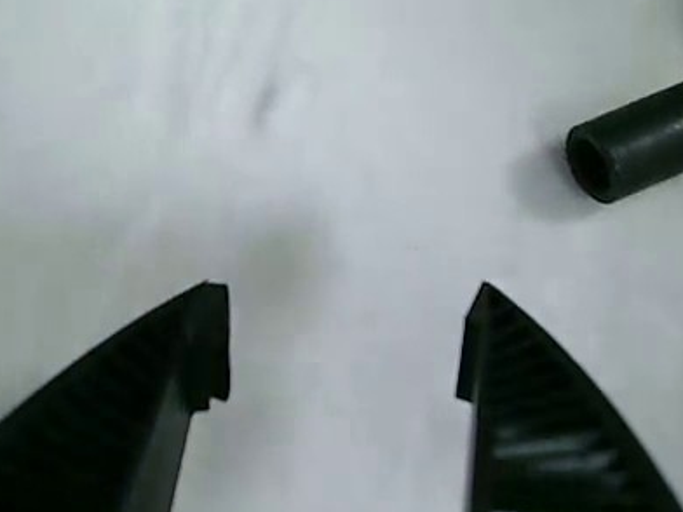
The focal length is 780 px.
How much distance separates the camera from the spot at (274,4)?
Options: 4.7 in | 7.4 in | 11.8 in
7.4 in

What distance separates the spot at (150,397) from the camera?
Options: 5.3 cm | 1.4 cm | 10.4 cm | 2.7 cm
10.4 cm

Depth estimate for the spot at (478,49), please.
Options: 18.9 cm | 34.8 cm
18.9 cm

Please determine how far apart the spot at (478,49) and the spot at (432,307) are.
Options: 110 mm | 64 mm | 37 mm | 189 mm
64 mm

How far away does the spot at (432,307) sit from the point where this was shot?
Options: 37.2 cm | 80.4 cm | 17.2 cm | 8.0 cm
17.2 cm

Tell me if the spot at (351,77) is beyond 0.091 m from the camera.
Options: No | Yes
Yes

